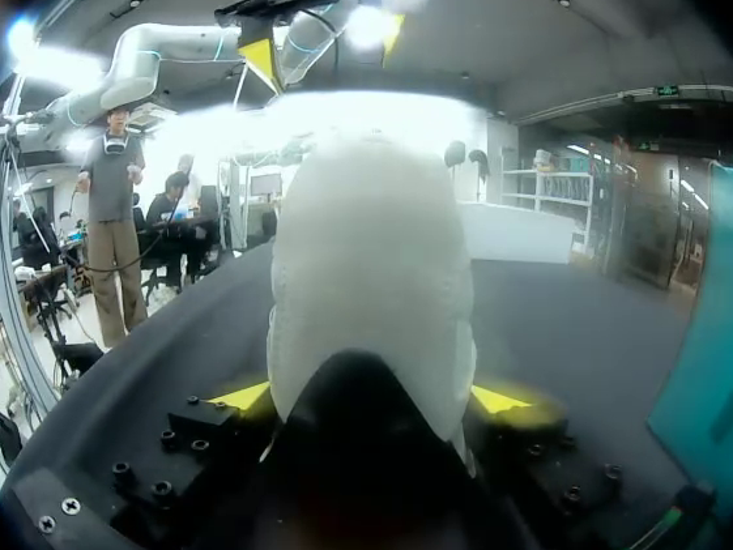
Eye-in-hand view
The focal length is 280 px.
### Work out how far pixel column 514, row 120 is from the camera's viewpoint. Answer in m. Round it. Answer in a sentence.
The depth of pixel column 514, row 120 is 3.9 m.

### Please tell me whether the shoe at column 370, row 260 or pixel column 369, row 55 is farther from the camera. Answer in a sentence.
Of the pair the shoe at column 370, row 260 and pixel column 369, row 55, the one farther out is pixel column 369, row 55.

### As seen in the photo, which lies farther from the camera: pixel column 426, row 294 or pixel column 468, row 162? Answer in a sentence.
For pixel column 426, row 294 versus pixel column 468, row 162, the deeper object is pixel column 468, row 162.

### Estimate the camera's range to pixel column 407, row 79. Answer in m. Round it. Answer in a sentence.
Seen from the camera, pixel column 407, row 79 lies at a depth of 3.8 m.

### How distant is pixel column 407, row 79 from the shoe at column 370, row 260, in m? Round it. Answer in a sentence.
The shoe at column 370, row 260 and pixel column 407, row 79 sit about 5.1 m from each other.

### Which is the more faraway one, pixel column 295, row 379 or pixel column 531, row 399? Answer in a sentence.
Given pixel column 295, row 379 and pixel column 531, row 399, the farther one from the lens is pixel column 531, row 399.

